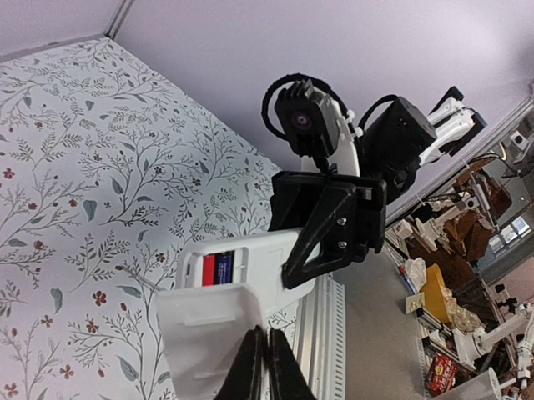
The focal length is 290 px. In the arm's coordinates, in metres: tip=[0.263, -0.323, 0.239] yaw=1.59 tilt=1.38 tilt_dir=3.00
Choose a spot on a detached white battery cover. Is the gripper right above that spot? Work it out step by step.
Detached white battery cover: at (204, 321)
Where the gripper would land: (118, 390)
Offset right in the image ≈ -0.024 m, ignoring height (the point only appears right of the landing spot because of the viewpoint)
Offset up in the image ≈ 0.001 m
Image right, in the arm's axes = (cos(yaw), sin(yaw)) = (cos(1.59), sin(1.59)) = (-0.019, 1.000)
Image up, in the arm's axes = (-sin(yaw), cos(yaw)) = (-1.000, -0.019)
Move = offset right * image right + offset up * image up = -0.024 * (-0.019, 1.000) + 0.001 * (-1.000, -0.019) = (-0.001, -0.024) m
New position = tip + move = (0.263, -0.323) + (-0.001, -0.024) = (0.262, -0.347) m
Length of the move = sqrt((-0.001)^2 + (-0.024)^2) = 0.024 m
Lined up (within 0.02 m)? 0.024 >= 0.02, so no
